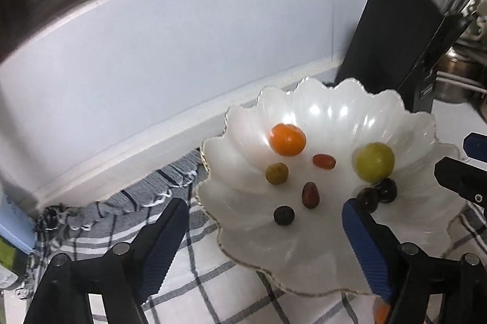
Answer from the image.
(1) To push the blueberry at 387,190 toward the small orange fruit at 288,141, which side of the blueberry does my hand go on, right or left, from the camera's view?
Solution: Right.
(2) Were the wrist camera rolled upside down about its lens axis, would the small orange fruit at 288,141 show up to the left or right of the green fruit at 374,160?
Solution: Right.
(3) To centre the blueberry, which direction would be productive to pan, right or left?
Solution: Right.
